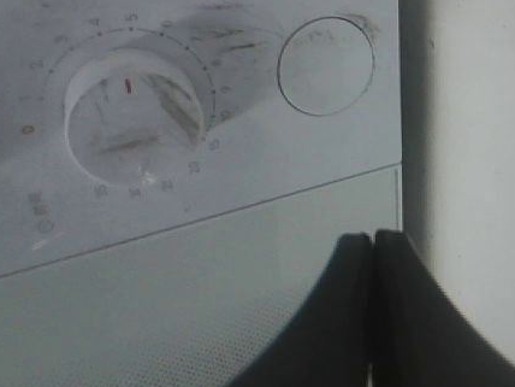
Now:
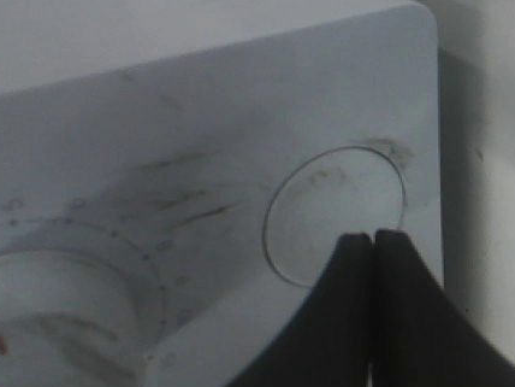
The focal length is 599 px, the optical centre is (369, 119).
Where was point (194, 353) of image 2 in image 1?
[229, 143]
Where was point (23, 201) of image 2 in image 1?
[138, 17]
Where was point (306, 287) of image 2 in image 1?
[305, 113]
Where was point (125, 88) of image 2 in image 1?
out of view
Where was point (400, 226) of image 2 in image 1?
[370, 81]
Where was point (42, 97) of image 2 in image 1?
out of view
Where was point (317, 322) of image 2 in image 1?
on the gripper
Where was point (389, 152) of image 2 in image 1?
[363, 26]
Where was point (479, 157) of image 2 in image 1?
[430, 44]
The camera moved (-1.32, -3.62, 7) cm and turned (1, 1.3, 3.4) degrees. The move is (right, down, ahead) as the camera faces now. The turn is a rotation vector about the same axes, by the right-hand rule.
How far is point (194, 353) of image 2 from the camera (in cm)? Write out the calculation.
Same point in image 1: (229, 143)
Lens distortion: small
Without the rotation = (229, 143) rotated by (-1, -1.3, -3.4) degrees = (216, 162)
Disparity in y = 162 - 353 = -191 px
Pixels from centre = 162 - 119 = 43 px
Depth = (focal length × move down - pixels from centre × move ahead) / disparity = (599 × (-3.62) - 43 × 7) / (-191) = (-2168.38 - 301) / (-191) = -2469.38 / (-191) = 12.9 cm
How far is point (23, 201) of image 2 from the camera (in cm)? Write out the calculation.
Same point in image 1: (138, 17)
Lens distortion: small
Without the rotation = (138, 17) rotated by (-1, -1.3, -3.4) degrees = (117, 41)
Disparity in y = 41 - 201 = -160 px
Pixels from centre = 41 - 119 = -78 px
Depth = (focal length × move down - pixels from centre × move ahead) / disparity = (599 × (-3.62) - (-78) × 7) / (-160) = (-2168.38 - (-546)) / (-160) = -1622.38 / (-160) = 10.1 cm
